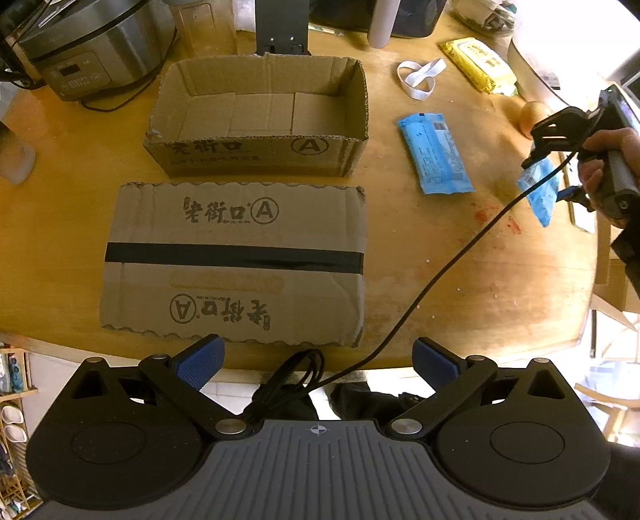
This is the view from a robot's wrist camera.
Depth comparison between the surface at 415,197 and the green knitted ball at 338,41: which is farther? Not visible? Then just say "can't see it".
can't see it
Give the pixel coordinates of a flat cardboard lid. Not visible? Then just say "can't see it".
236,260
